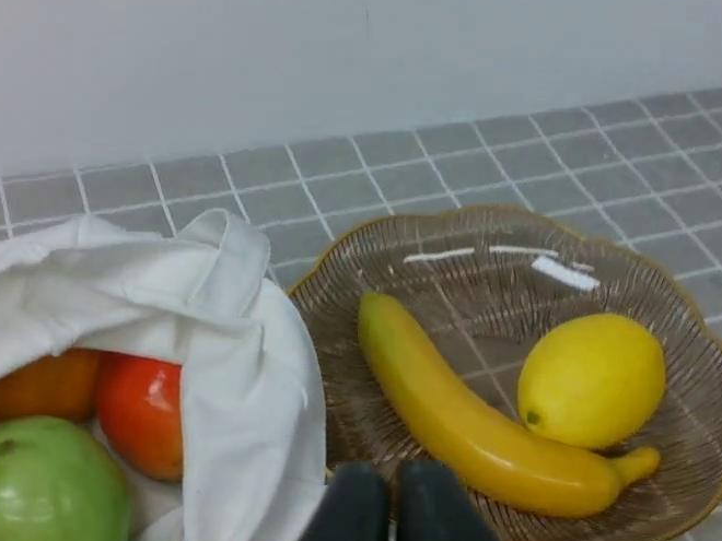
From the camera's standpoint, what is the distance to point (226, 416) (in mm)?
393

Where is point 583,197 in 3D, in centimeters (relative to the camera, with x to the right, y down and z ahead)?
(15.7, -5.2, 69.6)

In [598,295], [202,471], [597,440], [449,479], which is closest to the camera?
[449,479]

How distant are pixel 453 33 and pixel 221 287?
344mm

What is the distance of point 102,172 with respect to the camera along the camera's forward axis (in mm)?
656

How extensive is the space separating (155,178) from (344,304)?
0.17 metres

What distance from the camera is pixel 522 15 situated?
0.69 metres

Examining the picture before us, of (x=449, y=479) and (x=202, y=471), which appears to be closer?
(x=449, y=479)

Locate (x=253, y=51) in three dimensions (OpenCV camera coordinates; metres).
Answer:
(-0.069, -0.141, 0.640)

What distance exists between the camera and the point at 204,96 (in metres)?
0.65

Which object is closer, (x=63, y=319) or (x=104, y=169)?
(x=63, y=319)

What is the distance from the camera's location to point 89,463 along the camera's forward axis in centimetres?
40.8

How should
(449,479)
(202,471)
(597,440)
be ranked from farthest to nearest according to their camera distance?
(597,440) > (202,471) > (449,479)

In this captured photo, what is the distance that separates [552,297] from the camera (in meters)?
0.60

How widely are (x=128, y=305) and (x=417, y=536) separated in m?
0.33

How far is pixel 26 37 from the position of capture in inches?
22.93

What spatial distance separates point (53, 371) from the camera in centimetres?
44.1

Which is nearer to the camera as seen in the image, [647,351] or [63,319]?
[63,319]

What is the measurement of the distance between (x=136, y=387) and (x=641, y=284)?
11.90 inches

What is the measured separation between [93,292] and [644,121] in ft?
1.71

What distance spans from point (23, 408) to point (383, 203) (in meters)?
0.30

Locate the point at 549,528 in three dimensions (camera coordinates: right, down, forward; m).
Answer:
(0.092, 0.126, 0.478)

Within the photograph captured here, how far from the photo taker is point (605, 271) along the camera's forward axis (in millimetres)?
589
